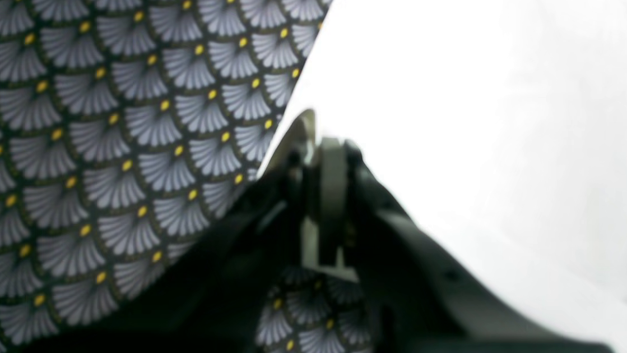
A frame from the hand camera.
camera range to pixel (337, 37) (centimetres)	22
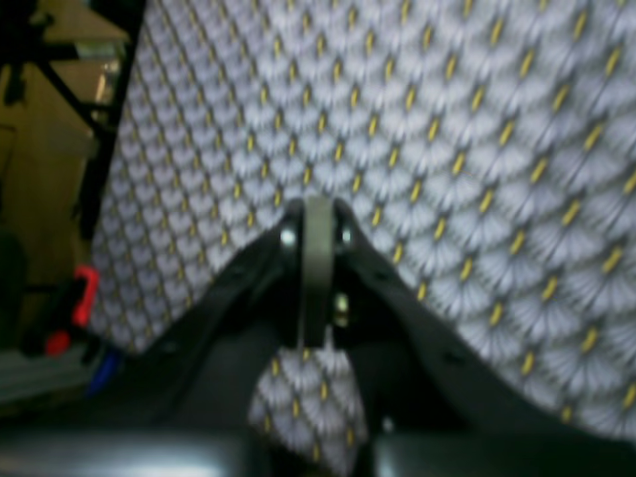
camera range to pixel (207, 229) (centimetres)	29
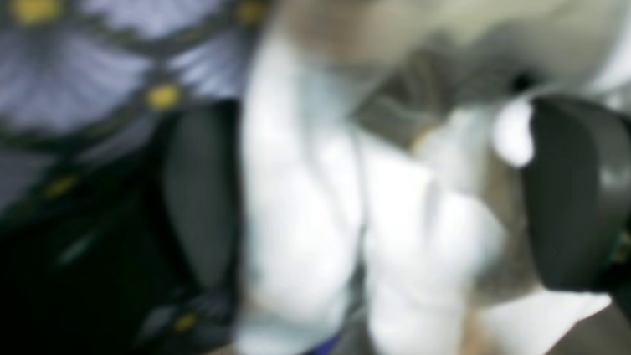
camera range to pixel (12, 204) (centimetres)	10
